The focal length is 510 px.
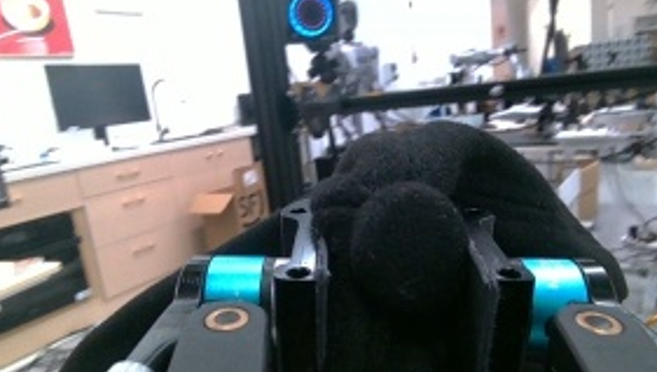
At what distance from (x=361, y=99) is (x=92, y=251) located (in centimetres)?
198.3

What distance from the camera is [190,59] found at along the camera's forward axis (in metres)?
3.68

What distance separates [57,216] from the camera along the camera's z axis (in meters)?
2.49

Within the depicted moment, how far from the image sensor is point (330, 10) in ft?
3.64

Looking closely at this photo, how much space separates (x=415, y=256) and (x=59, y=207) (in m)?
2.75

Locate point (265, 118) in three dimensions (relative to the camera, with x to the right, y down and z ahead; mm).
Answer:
(-163, -174, 1330)

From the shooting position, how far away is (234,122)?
397.3 centimetres

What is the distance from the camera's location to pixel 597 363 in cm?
6.2

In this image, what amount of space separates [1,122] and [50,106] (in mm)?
285

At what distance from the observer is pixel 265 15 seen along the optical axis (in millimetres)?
1268

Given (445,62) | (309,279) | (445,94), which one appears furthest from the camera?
(445,62)

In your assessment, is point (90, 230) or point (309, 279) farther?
point (90, 230)

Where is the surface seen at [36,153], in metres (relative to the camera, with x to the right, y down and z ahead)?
(-1.603, -0.178, 2.805)

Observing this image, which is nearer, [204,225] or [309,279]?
[309,279]

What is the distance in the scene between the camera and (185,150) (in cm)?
315.9

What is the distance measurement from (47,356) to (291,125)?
1.80m

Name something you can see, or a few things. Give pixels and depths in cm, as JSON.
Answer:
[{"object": "hat", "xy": [447, 171], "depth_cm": 12.0}]

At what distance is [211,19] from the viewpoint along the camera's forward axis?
12.662 feet
